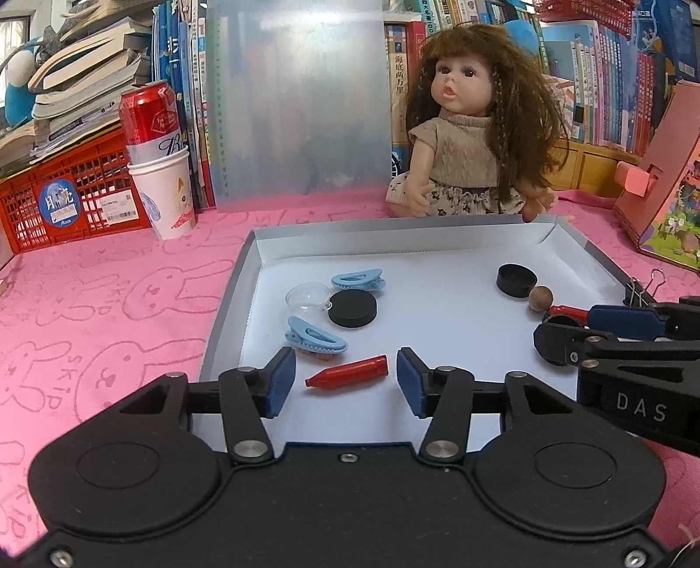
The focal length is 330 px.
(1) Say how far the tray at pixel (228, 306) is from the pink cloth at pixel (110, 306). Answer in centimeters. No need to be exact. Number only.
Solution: 15
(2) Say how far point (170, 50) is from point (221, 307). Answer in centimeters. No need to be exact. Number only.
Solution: 34
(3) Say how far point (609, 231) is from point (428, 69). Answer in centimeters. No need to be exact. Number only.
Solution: 31
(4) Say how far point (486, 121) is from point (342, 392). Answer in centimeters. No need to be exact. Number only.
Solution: 29
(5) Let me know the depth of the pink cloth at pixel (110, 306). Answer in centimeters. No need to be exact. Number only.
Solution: 24
